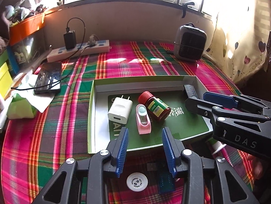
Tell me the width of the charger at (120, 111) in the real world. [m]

0.034 m.

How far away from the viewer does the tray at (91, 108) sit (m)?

0.176 m.

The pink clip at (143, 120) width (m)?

0.020 m.

